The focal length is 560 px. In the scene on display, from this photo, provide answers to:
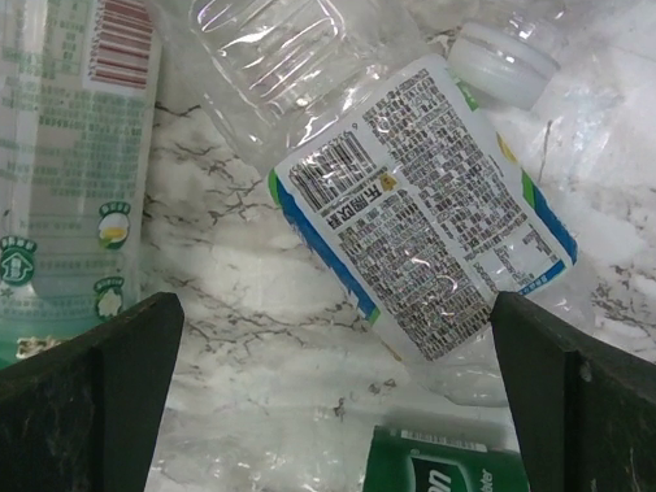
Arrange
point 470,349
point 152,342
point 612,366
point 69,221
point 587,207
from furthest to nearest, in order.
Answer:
point 587,207 > point 69,221 > point 470,349 > point 152,342 > point 612,366

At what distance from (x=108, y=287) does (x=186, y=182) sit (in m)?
0.055

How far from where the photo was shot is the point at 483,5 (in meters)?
0.193

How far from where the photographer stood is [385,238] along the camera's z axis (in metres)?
0.152

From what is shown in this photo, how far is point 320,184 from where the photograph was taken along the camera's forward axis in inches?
5.99

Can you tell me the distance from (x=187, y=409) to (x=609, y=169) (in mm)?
196

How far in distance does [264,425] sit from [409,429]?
0.202 feet

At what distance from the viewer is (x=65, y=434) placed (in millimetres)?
93

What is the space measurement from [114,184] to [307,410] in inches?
4.69

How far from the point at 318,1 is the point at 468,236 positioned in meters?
0.074

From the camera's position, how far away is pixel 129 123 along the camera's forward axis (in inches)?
7.21

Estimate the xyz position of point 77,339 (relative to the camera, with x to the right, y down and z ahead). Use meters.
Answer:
(-0.048, 0.018, 0.112)

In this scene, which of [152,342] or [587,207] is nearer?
[152,342]

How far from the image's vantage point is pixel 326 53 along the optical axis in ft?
0.479

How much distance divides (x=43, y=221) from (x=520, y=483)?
17.5cm

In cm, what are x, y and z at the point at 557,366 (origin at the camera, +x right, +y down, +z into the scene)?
(4.2, 2.2, 10.1)

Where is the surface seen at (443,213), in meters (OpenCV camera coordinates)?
(0.031, -0.009, 0.148)

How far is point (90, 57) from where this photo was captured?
0.557 feet

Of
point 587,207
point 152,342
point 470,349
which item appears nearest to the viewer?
point 152,342

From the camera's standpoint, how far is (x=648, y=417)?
70 mm

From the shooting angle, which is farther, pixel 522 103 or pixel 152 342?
pixel 522 103

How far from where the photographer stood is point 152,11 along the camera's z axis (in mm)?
169

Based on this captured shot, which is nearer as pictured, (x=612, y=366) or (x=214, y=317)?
(x=612, y=366)
